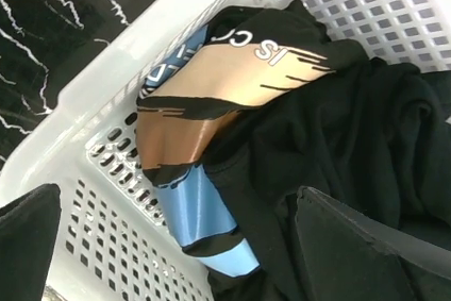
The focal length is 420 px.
Operator: A vertical line starts at the photo's centre and slides sideways. To reach a side edge without ever crossing the white basket at (80, 113), which way should it slide, left or right?
Robot: right
Operator: If you counted objects on each side of the photo's vertical midline, which side's count, left or right, would leave out the white basket at (80, 113)?
Robot: right
Operator: Is a small rightward camera yaw a good way to centre the black t-shirt at (367, 161)?
Robot: yes
